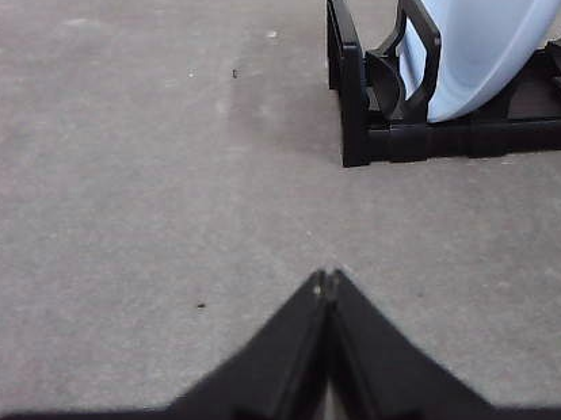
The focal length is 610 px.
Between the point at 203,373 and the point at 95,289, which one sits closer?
the point at 203,373

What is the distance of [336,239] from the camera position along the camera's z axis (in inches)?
12.77

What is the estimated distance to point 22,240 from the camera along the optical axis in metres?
0.341

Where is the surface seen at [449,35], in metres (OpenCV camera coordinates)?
(0.117, -0.121, 0.415)

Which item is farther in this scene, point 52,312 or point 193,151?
point 193,151

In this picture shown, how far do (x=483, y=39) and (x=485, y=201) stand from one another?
0.107 meters

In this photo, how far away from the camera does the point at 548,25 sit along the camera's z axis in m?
0.291

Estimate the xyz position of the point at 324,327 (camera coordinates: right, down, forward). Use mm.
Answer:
(8, 21, 111)

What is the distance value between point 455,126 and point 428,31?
2.33 inches

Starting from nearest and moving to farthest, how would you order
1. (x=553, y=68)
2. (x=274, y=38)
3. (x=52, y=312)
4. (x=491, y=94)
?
(x=52, y=312) < (x=491, y=94) < (x=553, y=68) < (x=274, y=38)

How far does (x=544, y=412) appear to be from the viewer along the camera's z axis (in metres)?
0.057

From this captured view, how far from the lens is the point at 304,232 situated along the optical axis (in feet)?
1.083

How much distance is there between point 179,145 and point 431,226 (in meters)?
0.175

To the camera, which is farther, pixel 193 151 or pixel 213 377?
pixel 193 151

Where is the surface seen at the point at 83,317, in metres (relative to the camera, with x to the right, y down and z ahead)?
(-0.089, 0.049, 0.294)

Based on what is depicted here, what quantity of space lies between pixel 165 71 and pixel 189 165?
5.70 inches

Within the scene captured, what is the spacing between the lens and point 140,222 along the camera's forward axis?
345mm

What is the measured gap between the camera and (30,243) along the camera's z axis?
0.338 m

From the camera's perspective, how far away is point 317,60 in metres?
0.503

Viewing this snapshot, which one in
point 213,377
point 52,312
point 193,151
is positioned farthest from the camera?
point 193,151

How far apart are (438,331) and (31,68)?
402 mm

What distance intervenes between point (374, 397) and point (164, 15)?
577 mm

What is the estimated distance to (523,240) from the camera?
313 mm
